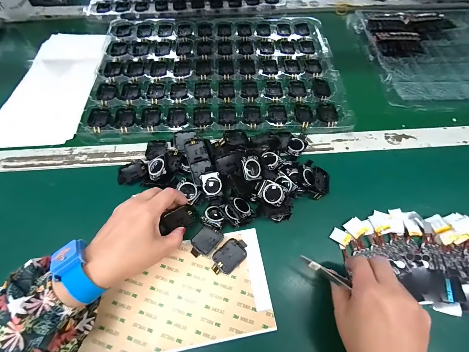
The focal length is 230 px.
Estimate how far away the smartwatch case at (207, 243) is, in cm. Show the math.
Opposite edges: (218, 230), (194, 256)
Physical span ≈ 4.8 cm
Span in pixels = √((218 - 194)² + (256 - 230)²) = 35 px
Distance from the camera = focal length · physical span / span in pixels = 230 · 4.8 / 35 = 31.5 cm
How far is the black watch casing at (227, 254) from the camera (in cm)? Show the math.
Opposite edges: (213, 271), (244, 242)
Physical span ≈ 5.7 cm
Span in pixels = √((244 - 213)² + (271 - 242)²) = 42 px
Distance from the camera = focal length · physical span / span in pixels = 230 · 5.7 / 42 = 31.2 cm
